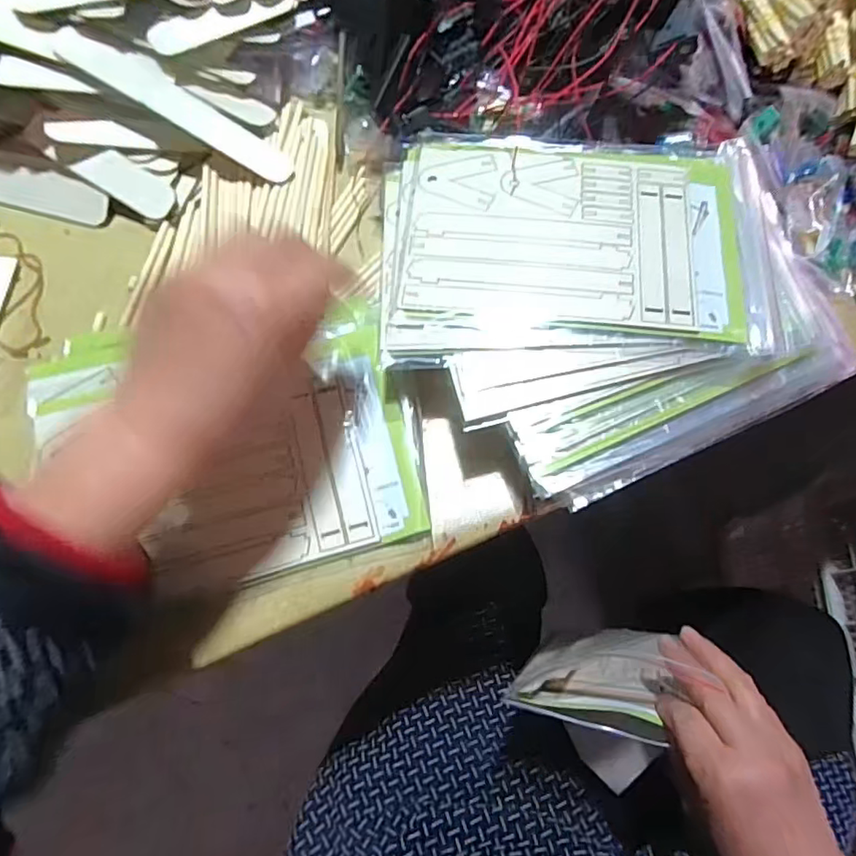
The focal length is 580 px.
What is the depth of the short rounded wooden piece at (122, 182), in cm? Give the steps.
Edge pixels: (77, 162), (167, 217)
Actual size ≈ 7.5 cm
Apparent size = √((167 − 77)² + (217 − 162)²) = 105 px
Distance from the camera = focal length × actual size ÷ apparent size = 580 × 7.5 ÷ 105 = 41.4 cm
